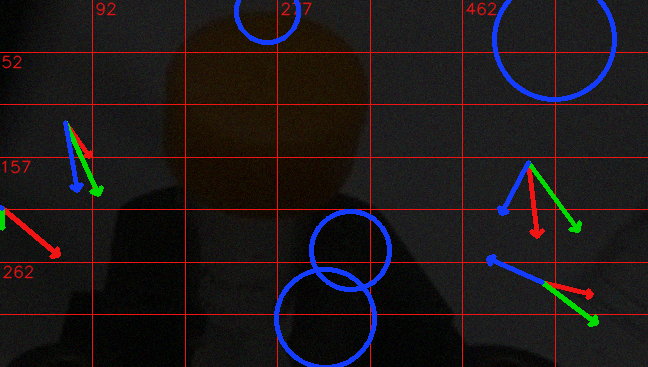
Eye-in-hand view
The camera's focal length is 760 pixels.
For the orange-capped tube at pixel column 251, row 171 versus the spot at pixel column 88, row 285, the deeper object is the spot at pixel column 88, row 285.
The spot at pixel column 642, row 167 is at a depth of 30.2 centimeters.
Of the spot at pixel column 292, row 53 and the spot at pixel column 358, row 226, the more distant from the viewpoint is the spot at pixel column 358, row 226.
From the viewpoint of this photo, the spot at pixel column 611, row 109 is 32.2 centimeters away.
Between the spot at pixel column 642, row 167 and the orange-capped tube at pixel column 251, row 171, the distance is 26.8 centimeters.
